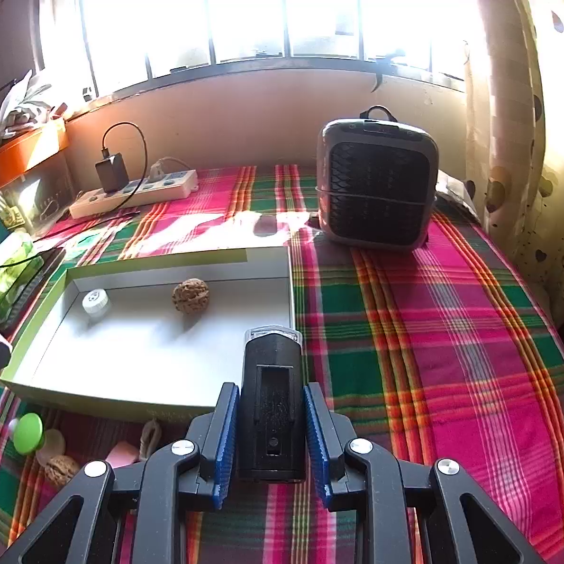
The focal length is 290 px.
Does the walnut at pixel column 192, row 294 stretch wider than 2 cm? Reply YES or NO. -> YES
Could you check which is nearer to the camera, the plaid cloth or the white cap at pixel column 97, row 300? -> plaid cloth
Can you tell how far the box at pixel column 150, row 360 is from the camera in cm? Leave out the unit. -> 21.6
